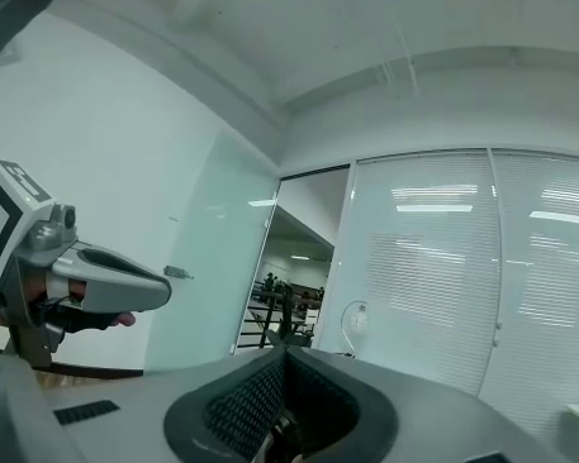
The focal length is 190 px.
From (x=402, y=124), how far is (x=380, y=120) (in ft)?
0.729

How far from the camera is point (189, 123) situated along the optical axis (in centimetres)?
145.4

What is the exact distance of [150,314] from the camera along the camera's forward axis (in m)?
1.216

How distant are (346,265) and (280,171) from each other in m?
1.381

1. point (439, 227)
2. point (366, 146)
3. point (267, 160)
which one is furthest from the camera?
point (267, 160)

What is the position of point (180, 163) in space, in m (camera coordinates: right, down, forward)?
(-0.887, -0.573, 1.421)

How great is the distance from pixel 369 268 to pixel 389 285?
176 mm

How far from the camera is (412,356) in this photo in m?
0.852

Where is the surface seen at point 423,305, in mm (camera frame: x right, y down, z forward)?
(779, 410, 927)

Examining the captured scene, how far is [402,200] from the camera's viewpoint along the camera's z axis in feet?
4.065

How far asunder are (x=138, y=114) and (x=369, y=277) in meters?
2.088

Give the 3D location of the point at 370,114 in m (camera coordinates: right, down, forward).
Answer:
(0.779, -1.143, 1.656)

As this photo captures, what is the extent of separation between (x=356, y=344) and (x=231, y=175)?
1764mm

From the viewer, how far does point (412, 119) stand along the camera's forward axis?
135.3 cm

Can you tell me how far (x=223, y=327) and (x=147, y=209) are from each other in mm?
1263

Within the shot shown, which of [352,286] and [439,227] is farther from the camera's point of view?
[352,286]

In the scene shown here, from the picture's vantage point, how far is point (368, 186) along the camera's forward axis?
1.456m

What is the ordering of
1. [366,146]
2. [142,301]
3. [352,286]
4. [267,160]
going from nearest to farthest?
[142,301] < [352,286] < [366,146] < [267,160]

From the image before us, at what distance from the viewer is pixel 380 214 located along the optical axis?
4.300ft

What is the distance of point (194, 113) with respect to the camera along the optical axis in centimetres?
148.1

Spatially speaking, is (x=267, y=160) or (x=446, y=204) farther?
(x=267, y=160)

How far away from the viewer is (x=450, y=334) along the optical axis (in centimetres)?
77.2

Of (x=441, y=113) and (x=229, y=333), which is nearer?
(x=441, y=113)
